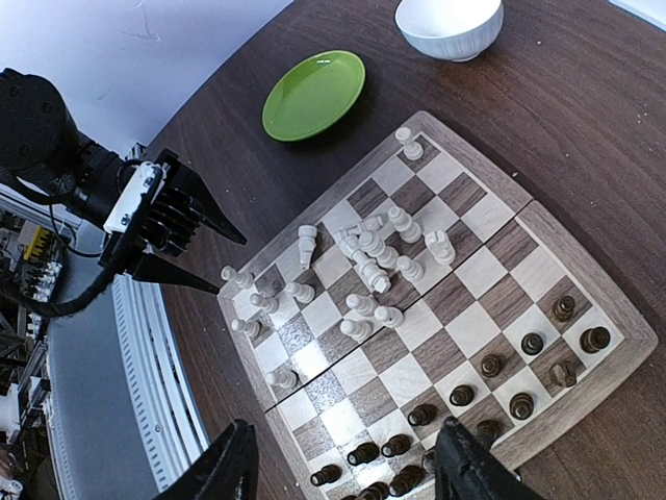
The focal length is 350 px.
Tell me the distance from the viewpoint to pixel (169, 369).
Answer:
about 15.8 inches
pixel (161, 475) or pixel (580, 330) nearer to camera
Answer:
pixel (580, 330)
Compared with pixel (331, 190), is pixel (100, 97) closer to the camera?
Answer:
no
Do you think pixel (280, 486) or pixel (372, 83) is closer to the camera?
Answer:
pixel (280, 486)
